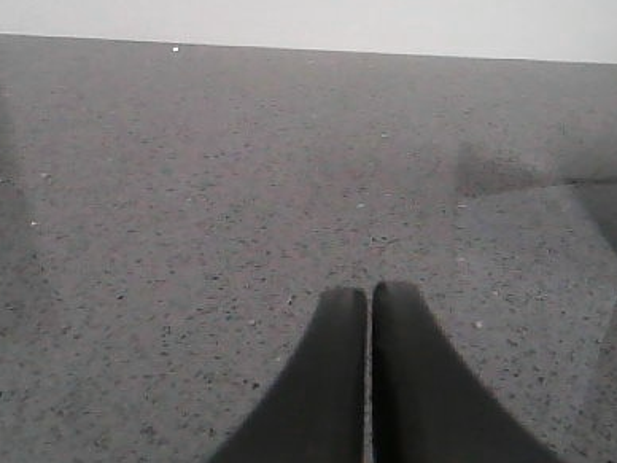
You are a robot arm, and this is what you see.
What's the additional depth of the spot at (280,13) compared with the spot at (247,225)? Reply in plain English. By about 271 millimetres.
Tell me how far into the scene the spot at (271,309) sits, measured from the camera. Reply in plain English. I'd say 301 millimetres.
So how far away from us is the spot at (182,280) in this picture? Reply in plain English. Approximately 319 millimetres.
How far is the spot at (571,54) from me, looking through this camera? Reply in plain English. Roughly 633 millimetres from the viewpoint.
